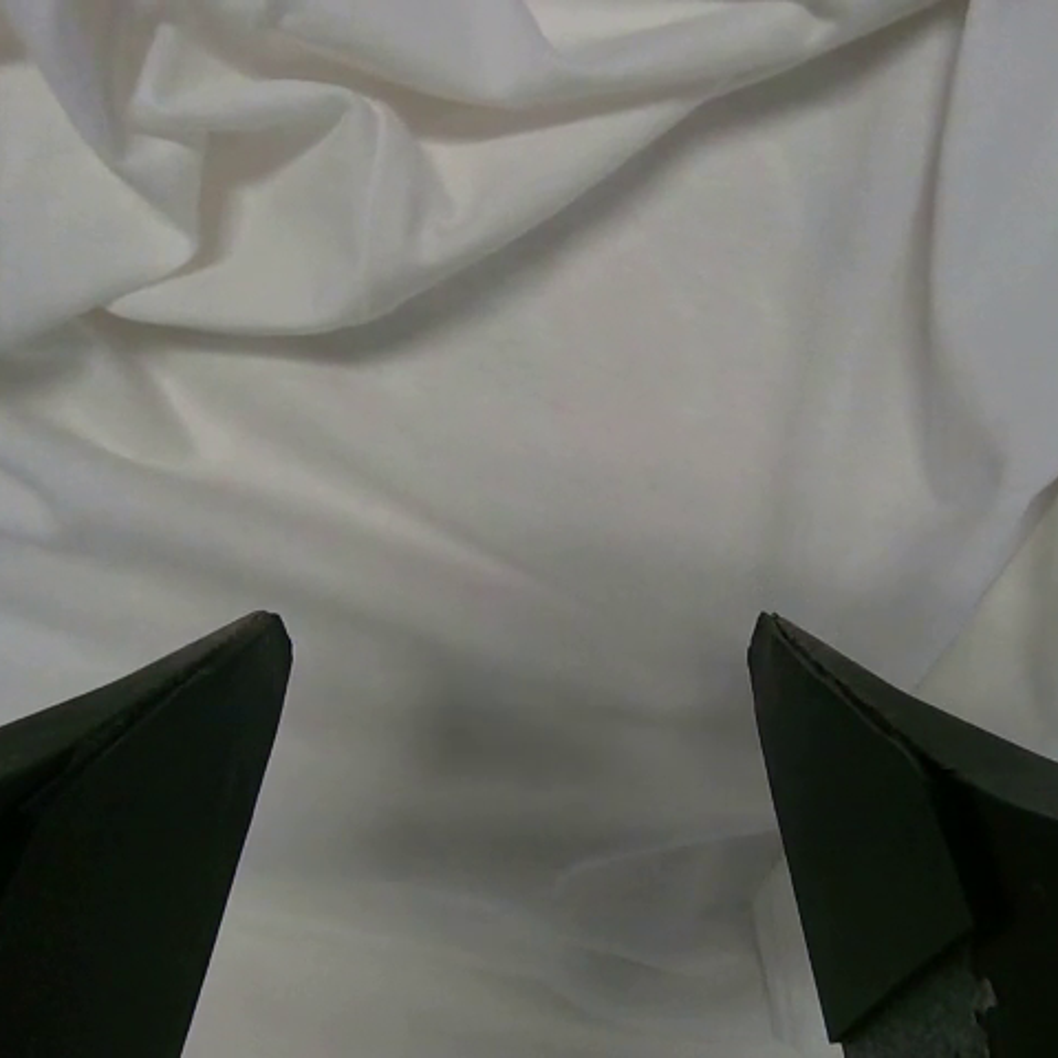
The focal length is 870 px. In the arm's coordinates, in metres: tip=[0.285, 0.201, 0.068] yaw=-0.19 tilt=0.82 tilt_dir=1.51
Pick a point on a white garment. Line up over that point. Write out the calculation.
White garment: at (810, 318)
Going straight down, the gripper lands at: (558, 596)
Offset right in the image ≈ 0.055 m
Offset up in the image ≈ 0.064 m
Image right, in the arm's axes = (cos(yaw), sin(yaw)) = (cos(-0.19), sin(-0.19)) = (0.982, -0.189)
Image up, in the arm's axes = (-sin(yaw), cos(yaw)) = (0.189, 0.982)
Move = offset right × image right + offset up × image up = 0.055 × (0.982, -0.189) + 0.064 × (0.189, 0.982) = (0.066, 0.052) m
New position = tip + move = (0.285, 0.201) + (0.066, 0.052) = (0.351, 0.253) m
Length of the move = √(0.066² + 0.052²) = 0.084 m
Lined up to begin with (within 0.02 m)? 0.084 ≥ 0.02, so no
